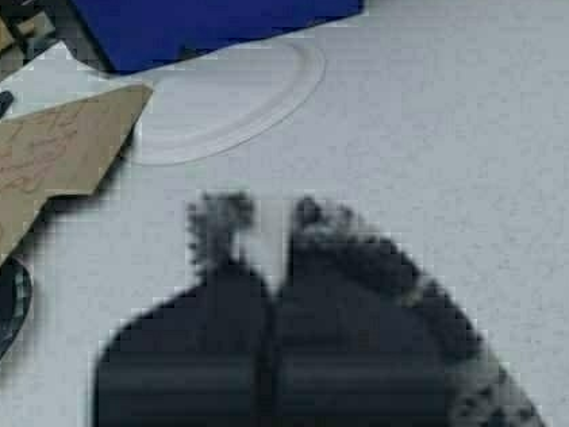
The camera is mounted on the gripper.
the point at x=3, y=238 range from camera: 28in.
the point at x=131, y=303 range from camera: 24in.
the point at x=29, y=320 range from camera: 25in.
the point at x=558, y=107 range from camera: 24in.
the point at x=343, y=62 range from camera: 31in.
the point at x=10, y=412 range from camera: 22in.
